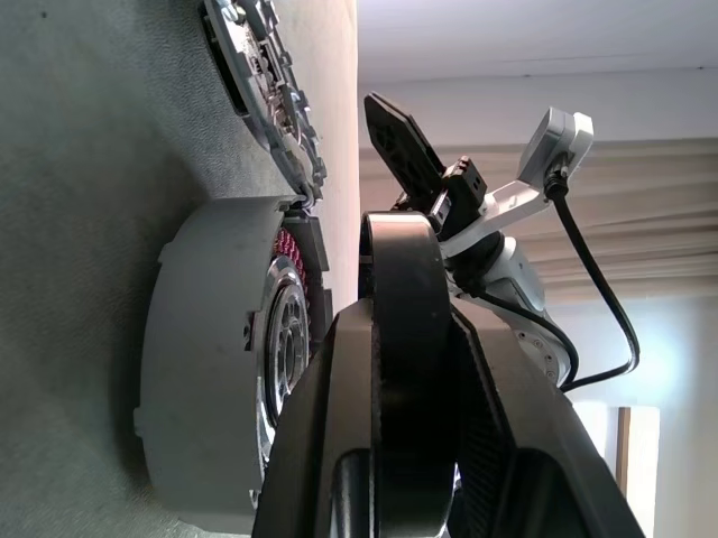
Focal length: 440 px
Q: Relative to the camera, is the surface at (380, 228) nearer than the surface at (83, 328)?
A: no
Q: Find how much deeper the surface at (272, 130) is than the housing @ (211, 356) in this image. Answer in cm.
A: 4.8 cm
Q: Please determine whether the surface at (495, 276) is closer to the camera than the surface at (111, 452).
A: no
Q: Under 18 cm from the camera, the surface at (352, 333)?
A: yes
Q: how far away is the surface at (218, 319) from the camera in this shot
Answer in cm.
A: 9.6 cm
